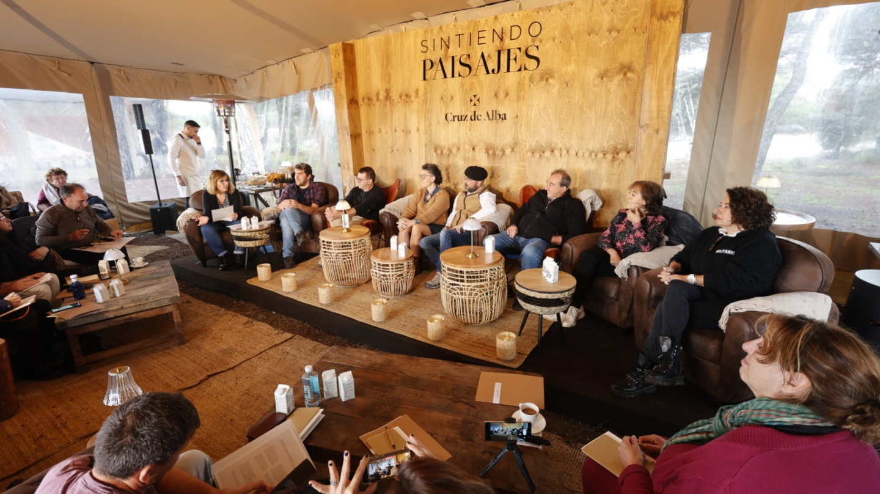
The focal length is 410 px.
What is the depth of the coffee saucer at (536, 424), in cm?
149.6
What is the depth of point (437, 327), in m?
2.711
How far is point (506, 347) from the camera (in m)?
2.430
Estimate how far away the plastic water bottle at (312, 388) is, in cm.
174.5
